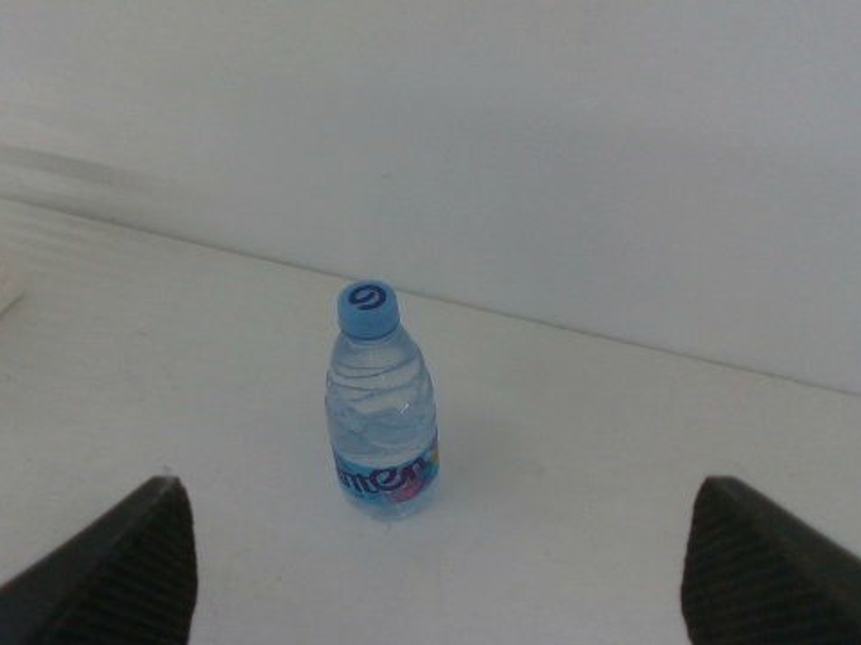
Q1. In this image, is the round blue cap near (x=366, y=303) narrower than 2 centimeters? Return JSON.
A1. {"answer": false}

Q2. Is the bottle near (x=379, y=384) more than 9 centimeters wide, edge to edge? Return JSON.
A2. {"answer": false}

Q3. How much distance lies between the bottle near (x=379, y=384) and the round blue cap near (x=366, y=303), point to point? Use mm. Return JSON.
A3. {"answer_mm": 49}

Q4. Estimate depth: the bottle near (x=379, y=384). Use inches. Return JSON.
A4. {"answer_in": 17.1}

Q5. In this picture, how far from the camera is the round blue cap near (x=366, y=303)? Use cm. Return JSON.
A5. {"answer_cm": 41.2}

